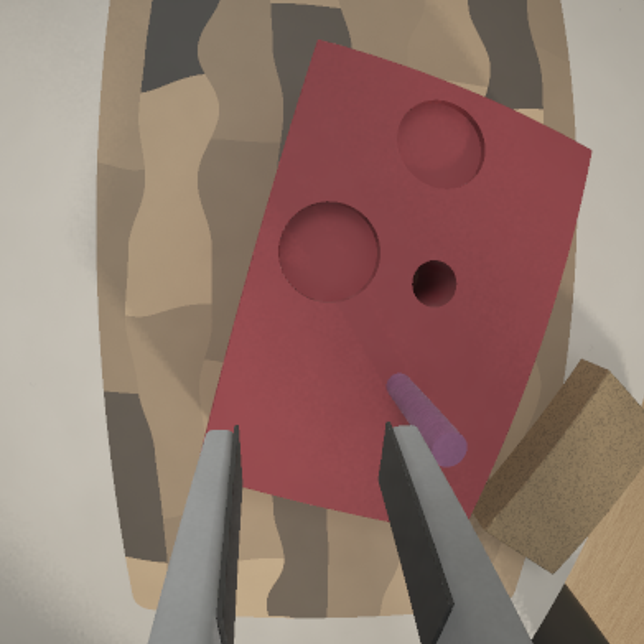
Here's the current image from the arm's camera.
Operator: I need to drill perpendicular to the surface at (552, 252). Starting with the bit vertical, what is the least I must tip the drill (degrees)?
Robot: 0 deg
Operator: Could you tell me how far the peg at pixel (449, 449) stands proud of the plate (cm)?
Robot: 6.3 centimetres
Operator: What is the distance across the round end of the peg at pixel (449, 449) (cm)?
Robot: 1.0 centimetres
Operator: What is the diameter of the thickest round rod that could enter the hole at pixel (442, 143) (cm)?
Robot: 3.6 centimetres
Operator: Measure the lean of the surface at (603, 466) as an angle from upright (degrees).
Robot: 90 deg
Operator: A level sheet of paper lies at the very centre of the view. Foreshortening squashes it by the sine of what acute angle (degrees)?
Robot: 81 deg
